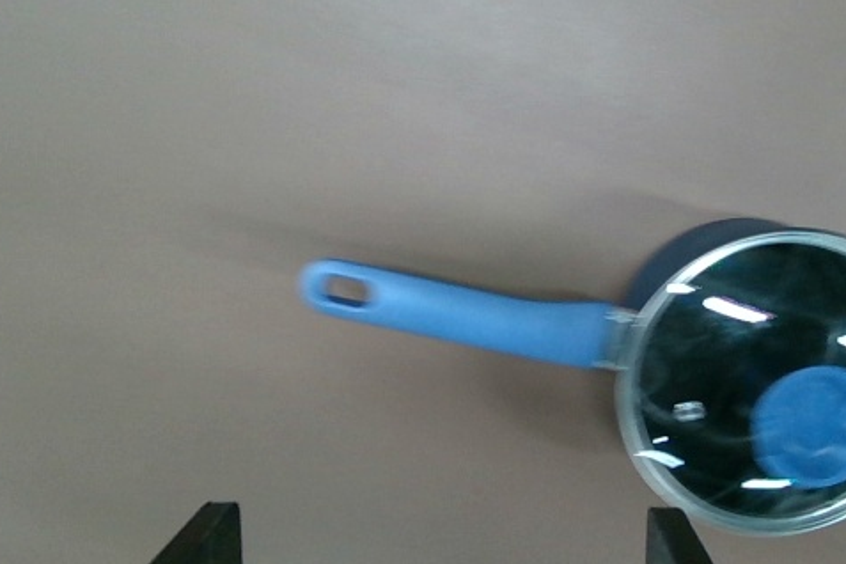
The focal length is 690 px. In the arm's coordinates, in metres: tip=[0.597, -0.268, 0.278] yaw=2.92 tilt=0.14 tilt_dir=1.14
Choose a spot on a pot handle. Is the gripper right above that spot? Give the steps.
Pot handle: pixel (561, 332)
Going straight down, the gripper lands at: (481, 288)
Offset right in the picture ≈ 0.042 m
Offset up in the picture ≈ -0.023 m
Picture right, in the arm's axes = (cos(yaw), sin(yaw)) = (cos(2.92), sin(2.92)) = (-0.976, 0.220)
Picture up, in the arm's axes = (-sin(yaw), cos(yaw)) = (-0.220, -0.976)
Move = offset right × picture right + offset up × picture up = 0.042 × (-0.976, 0.220) + (-0.023) × (-0.220, -0.976) = (-0.036, 0.032) m
New position = tip + move = (0.597, -0.268) + (-0.036, 0.032) = (0.561, -0.236) m
Length of the move = √((-0.036)² + 0.032²) = 0.048 m
Lined up (within 0.02 m)? 0.048 ≥ 0.02, so no
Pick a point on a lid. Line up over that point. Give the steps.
Lid: pixel (790, 415)
Going straight down, the gripper lands at: (481, 288)
Offset right in the picture ≈ 0.145 m
Offset up in the picture ≈ -0.048 m
Picture right, in the arm's axes = (cos(yaw), sin(yaw)) = (cos(2.92), sin(2.92)) = (-0.976, 0.220)
Picture up, in the arm's axes = (-sin(yaw), cos(yaw)) = (-0.220, -0.976)
Move = offset right × picture right + offset up × picture up = 0.145 × (-0.976, 0.220) + (-0.048) × (-0.220, -0.976) = (-0.131, 0.079) m
New position = tip + move = (0.597, -0.268) + (-0.131, 0.079) = (0.466, -0.189) m
Length of the move = √((-0.131)² + 0.079²) = 0.153 m
Already lined up (within 0.02 m)? 0.153 ≥ 0.02, so no
